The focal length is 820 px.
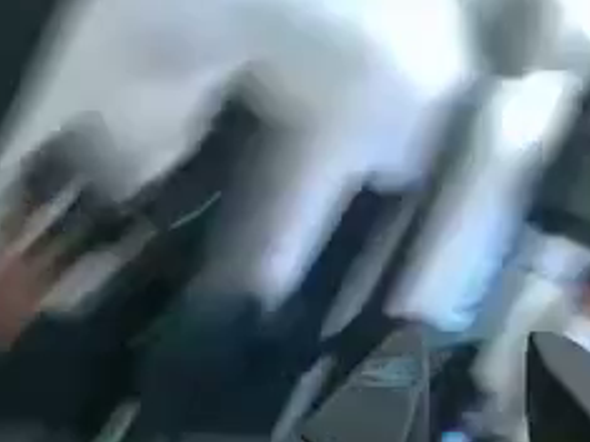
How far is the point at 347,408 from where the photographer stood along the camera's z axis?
8.0 centimetres

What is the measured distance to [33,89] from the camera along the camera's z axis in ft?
1.863

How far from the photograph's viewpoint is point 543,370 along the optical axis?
92 mm

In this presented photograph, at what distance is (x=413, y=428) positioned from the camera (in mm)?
76
